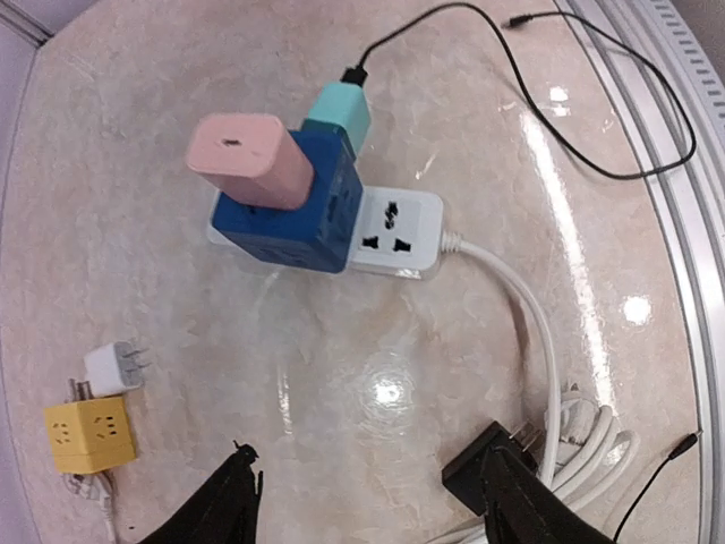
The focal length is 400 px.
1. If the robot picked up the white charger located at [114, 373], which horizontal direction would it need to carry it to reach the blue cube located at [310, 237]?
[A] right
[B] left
[A]
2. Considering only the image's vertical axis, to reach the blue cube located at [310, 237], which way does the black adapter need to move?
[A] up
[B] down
[A]
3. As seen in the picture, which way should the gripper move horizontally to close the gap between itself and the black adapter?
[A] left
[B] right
[B]
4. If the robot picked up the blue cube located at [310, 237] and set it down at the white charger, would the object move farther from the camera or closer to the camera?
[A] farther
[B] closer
[A]
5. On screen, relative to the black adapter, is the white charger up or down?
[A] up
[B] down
[A]
